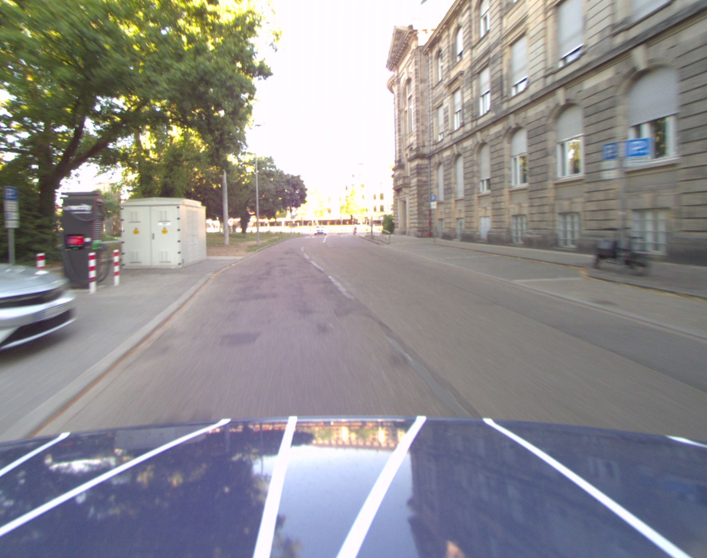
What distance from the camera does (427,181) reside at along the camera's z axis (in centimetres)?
3146

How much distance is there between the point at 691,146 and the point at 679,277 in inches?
141

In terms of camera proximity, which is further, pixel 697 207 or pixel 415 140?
pixel 415 140

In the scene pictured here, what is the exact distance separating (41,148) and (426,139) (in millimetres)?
26662

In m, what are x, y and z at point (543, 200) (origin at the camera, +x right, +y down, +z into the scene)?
(8.02, -3.53, 17.68)

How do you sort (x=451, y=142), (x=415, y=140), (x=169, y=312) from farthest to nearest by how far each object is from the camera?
(x=415, y=140), (x=451, y=142), (x=169, y=312)

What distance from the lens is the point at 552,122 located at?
658 inches

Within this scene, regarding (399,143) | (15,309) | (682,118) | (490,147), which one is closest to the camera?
(15,309)

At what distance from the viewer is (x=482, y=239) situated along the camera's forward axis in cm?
2393

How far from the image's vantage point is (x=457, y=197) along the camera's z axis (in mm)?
27319

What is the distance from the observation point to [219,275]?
12.4 meters

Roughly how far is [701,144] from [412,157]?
26.0 m

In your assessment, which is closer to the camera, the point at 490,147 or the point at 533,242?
the point at 533,242

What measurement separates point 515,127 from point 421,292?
1360 centimetres

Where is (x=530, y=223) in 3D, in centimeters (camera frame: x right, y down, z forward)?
(791, -267, 1883)

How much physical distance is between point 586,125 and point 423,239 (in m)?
17.5

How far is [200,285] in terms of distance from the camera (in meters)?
10.0

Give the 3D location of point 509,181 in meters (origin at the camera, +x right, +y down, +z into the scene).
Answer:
(7.78, -5.09, 20.44)

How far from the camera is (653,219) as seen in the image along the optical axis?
43.2 feet

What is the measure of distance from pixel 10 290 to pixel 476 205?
23.5 m

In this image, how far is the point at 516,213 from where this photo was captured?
65.5ft

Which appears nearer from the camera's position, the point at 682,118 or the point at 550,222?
the point at 682,118

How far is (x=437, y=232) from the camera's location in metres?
31.0
